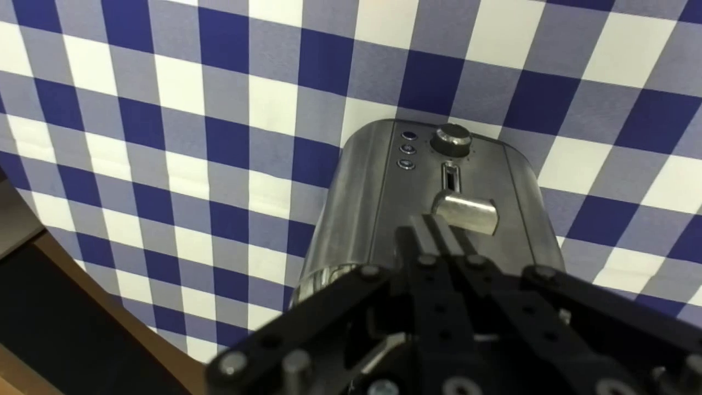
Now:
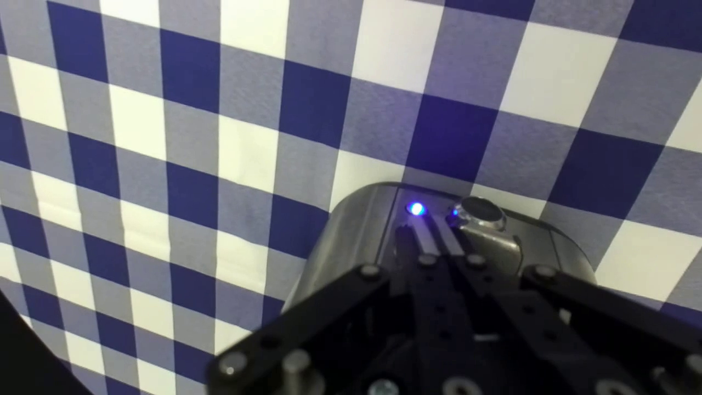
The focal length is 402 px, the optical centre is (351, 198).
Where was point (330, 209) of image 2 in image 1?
[341, 145]
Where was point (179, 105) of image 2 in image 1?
[215, 68]
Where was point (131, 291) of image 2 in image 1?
[176, 228]
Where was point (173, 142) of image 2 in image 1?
[210, 100]
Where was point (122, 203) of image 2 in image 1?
[167, 154]
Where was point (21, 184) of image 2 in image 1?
[75, 144]
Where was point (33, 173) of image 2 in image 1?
[86, 134]
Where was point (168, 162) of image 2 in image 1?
[206, 116]
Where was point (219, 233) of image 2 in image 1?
[251, 173]
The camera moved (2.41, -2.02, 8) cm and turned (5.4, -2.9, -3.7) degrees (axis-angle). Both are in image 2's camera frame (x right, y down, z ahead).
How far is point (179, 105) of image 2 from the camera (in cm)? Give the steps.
Match in image 1: (215, 68)
Lens distortion: small
Without the rotation = (215, 68) rotated by (-5.4, 2.9, 3.7) degrees = (248, 103)
Parallax in x = 248 − 179 = 69 px
Pixels from centre = 248 − 351 = -103 px
Depth = (focal length × move right − pixels from centre × move ahead) / parallax = (402 × 2.41 − (-103) × 8) / 69 = (968.82 − (-824)) / 69 = 1792.82 / 69 = 26.0 cm
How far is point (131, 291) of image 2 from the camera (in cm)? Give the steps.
Match in image 1: (176, 228)
Lens distortion: small
Without the rotation = (176, 228) rotated by (-5.4, 2.9, 3.7) degrees = (195, 255)
Parallax in x = 195 − 131 = 64 px
Pixels from centre = 195 − 351 = -156 px
Depth = (focal length × move right − pixels from centre × move ahead) / parallax = (402 × 2.41 − (-156) × 8) / 64 = (968.82 − (-1248)) / 64 = 2216.82 / 64 = 34.6 cm
